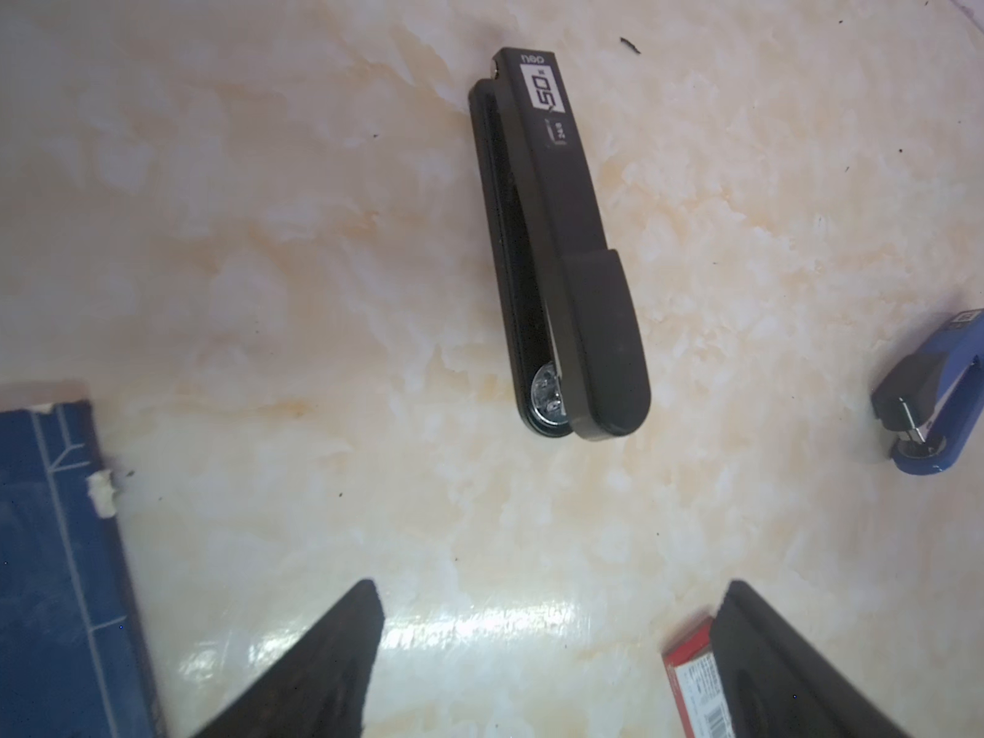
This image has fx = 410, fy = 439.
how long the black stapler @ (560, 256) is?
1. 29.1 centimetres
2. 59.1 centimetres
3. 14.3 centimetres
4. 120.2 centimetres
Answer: 3
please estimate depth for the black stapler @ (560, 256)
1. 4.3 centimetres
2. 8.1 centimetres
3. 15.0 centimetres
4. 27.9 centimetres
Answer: 3
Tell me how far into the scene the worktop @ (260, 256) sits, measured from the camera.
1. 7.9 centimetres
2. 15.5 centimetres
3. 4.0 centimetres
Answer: 2
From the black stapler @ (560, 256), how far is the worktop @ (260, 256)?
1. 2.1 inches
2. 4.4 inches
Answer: 2
